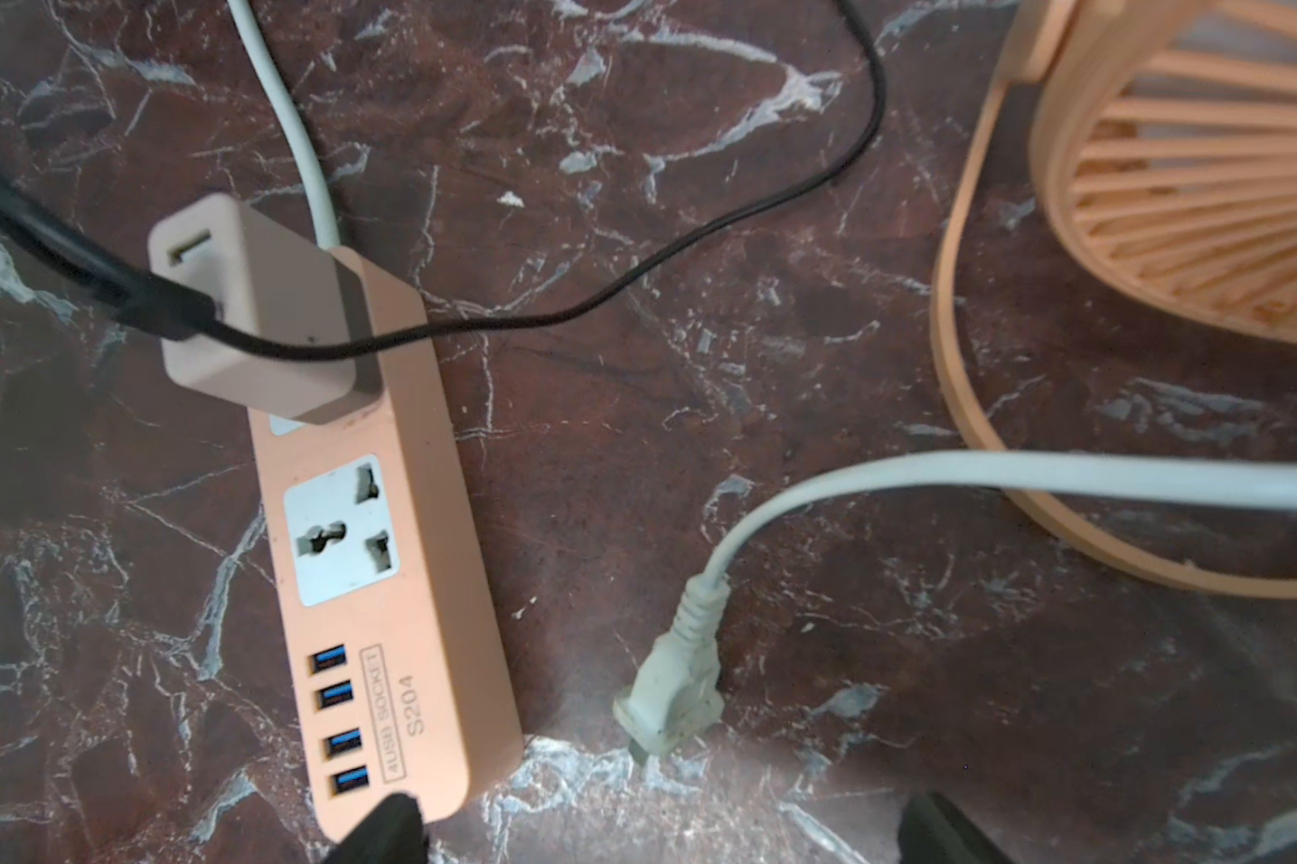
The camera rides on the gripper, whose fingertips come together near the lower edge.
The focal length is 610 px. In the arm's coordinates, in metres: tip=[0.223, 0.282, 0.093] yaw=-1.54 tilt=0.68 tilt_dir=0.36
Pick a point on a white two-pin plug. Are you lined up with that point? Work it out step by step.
White two-pin plug: pixel (675, 686)
Spot straight below the gripper: (734, 722)
Offset right in the picture ~ -0.010 m
Offset up in the picture ~ 0.013 m
Picture right, in the arm's axes = (cos(yaw), sin(yaw)) = (cos(-1.54), sin(-1.54)) = (0.031, -1.000)
Picture up, in the arm's axes = (-sin(yaw), cos(yaw)) = (1.000, 0.031)
Move = offset right * picture right + offset up * picture up = -0.010 * (0.031, -1.000) + 0.013 * (1.000, 0.031) = (0.013, 0.010) m
Goal = tip + move = (0.223, 0.282) + (0.013, 0.010) = (0.236, 0.292) m
Distance to move = sqrt(0.013**2 + 0.010**2) = 0.016 m
Lined up (within 0.02 m)? 0.016 < 0.02, so yes
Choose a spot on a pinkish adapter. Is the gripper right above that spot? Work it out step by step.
Pinkish adapter: pixel (257, 311)
Spot straight below the gripper: (734, 722)
Offset right in the picture ~ -0.097 m
Offset up in the picture ~ 0.092 m
Picture right, in the arm's axes = (cos(yaw), sin(yaw)) = (cos(-1.54), sin(-1.54)) = (0.031, -1.000)
Picture up, in the arm's axes = (-sin(yaw), cos(yaw)) = (1.000, 0.031)
Move = offset right * picture right + offset up * picture up = -0.097 * (0.031, -1.000) + 0.092 * (1.000, 0.031) = (0.089, 0.100) m
Goal = tip + move = (0.223, 0.282) + (0.089, 0.100) = (0.312, 0.382) m
Distance to move = sqrt(0.089**2 + 0.100**2) = 0.134 m
Lined up (within 0.02 m)? 0.134 >= 0.02, so no
